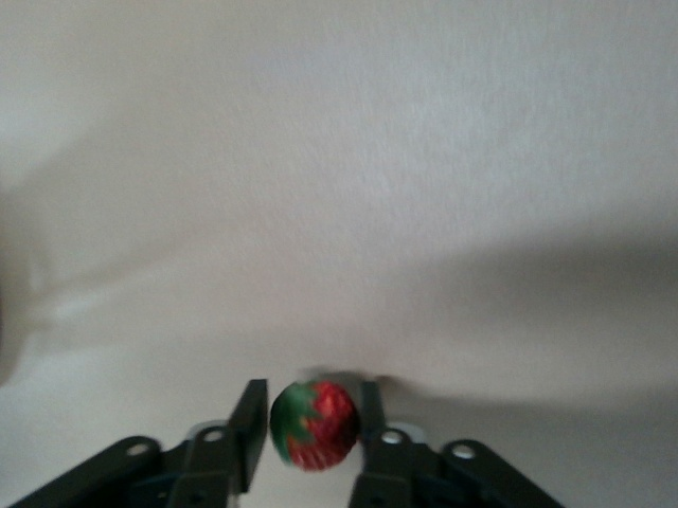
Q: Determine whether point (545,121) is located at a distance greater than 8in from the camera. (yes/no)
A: no
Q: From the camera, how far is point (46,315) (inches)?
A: Point (46,315) sits about 10.8in away.
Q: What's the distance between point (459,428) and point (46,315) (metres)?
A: I'd say 0.272m.
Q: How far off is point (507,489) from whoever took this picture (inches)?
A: About 3.7in.
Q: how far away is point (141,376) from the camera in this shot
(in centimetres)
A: It's 23.6cm away.
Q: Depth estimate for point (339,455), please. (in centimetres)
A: Around 13.7cm.
